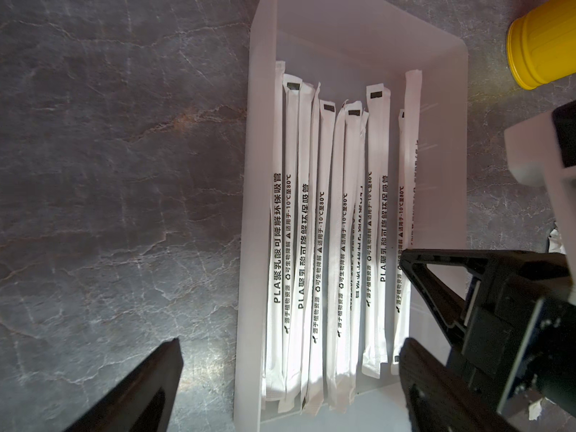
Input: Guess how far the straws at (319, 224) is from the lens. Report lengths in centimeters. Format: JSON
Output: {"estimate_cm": 19.8}
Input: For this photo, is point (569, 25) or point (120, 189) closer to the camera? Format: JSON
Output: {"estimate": "point (120, 189)"}
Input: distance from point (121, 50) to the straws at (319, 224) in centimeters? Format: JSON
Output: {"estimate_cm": 17.4}
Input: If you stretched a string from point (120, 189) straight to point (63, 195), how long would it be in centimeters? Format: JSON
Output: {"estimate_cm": 2.9}
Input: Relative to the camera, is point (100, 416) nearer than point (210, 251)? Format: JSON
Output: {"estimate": true}
